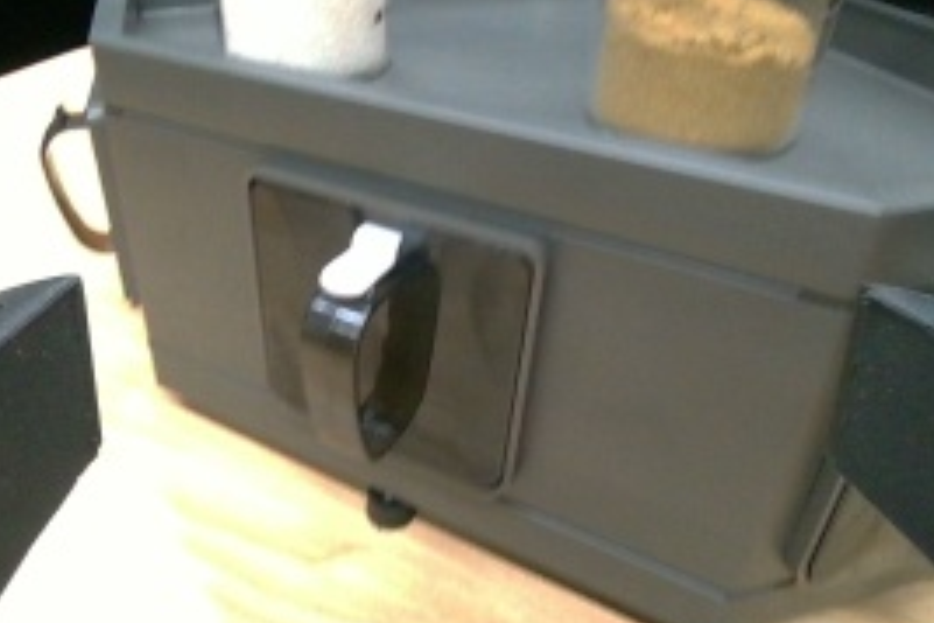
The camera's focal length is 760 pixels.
Q1. Give the true size of the handle at pixel (372, 306) along its longest axis.
(A) 0.11 metres
(B) 0.03 metres
(C) 0.07 metres
(D) 0.05 metres
A1. D

Q2. From the camera, how far is the handle at pixel (372, 306)?
(A) 0.07 metres
(B) 0.14 metres
A2. B

